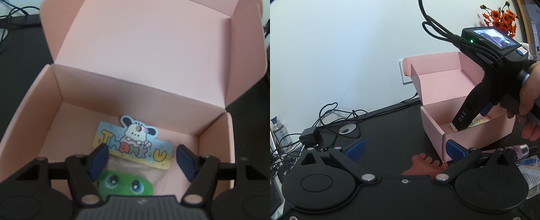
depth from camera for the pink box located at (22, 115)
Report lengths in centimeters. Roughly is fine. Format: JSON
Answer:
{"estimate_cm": 12}
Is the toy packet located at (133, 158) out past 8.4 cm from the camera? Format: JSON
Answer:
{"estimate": true}
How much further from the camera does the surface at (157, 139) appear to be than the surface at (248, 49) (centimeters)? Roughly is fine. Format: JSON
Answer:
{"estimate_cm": 6}
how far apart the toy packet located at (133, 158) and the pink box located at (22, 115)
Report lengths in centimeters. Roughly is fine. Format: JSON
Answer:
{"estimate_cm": 11}
